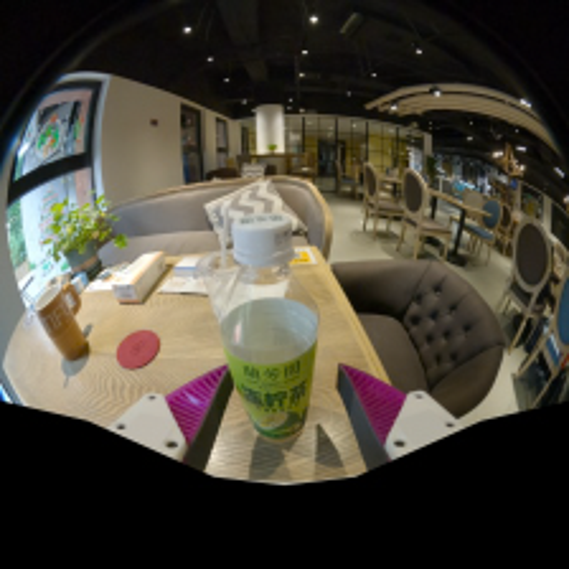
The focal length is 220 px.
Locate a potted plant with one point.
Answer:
(85, 229)

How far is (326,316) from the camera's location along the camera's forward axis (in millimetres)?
374

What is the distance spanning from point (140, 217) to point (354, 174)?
5.70 metres

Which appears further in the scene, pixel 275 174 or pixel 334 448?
pixel 275 174

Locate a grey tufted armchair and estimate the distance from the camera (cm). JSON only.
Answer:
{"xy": [438, 311], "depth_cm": 56.5}

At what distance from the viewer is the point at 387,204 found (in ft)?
8.59

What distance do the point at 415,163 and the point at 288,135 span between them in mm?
3736

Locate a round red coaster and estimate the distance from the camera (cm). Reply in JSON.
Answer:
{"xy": [138, 349], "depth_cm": 29.7}

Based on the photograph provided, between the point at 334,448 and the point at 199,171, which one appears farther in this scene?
the point at 199,171

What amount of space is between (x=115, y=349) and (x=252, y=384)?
0.33 meters

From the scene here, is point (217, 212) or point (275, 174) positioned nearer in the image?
point (217, 212)

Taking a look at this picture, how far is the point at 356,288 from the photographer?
0.74 meters

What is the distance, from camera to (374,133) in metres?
4.78

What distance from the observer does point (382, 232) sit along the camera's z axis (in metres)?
2.96

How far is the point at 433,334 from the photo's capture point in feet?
1.85

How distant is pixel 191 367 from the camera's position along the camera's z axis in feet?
0.92

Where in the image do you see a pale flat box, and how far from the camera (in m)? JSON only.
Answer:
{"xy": [140, 275], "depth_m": 0.412}

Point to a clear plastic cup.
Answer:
(217,278)

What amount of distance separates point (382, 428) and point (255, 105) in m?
5.67

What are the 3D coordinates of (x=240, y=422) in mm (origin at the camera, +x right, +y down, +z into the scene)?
(-52, 159, 213)

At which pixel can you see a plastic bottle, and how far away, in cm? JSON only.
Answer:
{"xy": [257, 245], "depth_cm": 9.1}

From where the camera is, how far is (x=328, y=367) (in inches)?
11.09

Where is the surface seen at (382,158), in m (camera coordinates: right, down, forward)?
(2.737, -3.537, 5.137)
